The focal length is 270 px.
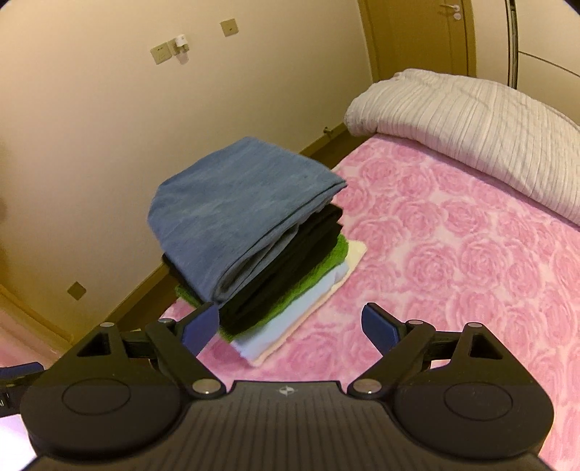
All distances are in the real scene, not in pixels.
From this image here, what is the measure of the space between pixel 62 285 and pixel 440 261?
5.073ft

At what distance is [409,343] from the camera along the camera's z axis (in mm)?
74

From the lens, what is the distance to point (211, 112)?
1.25 m

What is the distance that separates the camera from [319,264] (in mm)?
452

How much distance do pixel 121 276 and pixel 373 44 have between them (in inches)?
98.17

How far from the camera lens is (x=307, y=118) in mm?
1719

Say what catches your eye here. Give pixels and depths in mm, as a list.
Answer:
- pink rose-patterned bedspread (453, 261): 489 mm
- blue-grey garment (235, 206): 366 mm

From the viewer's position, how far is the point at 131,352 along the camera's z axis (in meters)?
0.08

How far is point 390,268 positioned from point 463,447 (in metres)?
0.51

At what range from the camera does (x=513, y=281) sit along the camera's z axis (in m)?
0.42

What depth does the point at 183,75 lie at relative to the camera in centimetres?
104.7

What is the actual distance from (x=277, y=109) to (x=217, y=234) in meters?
1.47

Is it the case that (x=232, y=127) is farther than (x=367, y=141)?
Yes

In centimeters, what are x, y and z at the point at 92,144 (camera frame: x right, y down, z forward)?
(-85.3, -45.0, 90.0)

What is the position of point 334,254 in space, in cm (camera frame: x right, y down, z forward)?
(8.1, 1.2, 47.2)

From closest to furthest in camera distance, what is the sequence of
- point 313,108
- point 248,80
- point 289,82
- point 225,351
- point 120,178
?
point 225,351
point 120,178
point 248,80
point 289,82
point 313,108

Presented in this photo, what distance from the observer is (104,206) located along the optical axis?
1.06 meters

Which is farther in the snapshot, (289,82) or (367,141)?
(289,82)
